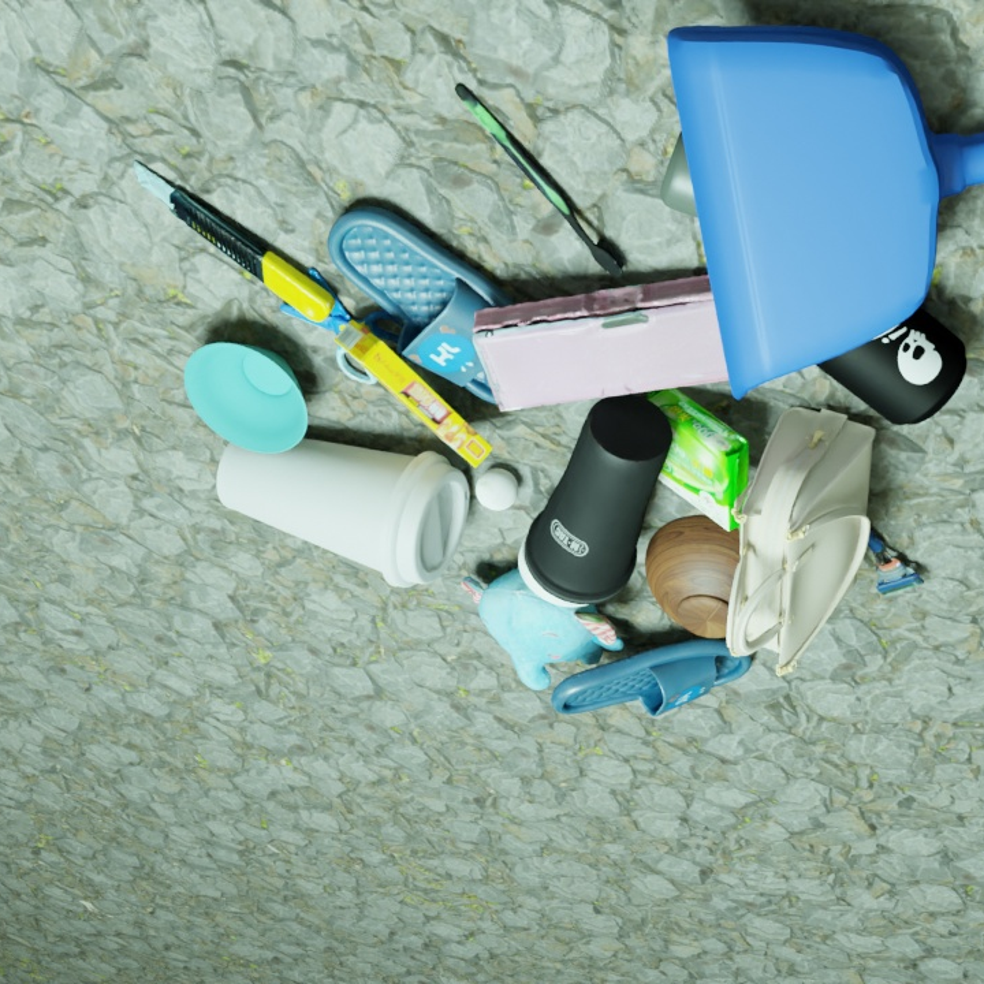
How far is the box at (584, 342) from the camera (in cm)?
99.3
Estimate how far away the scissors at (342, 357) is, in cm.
111.0
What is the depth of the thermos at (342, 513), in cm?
120.5
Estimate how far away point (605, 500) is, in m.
1.050
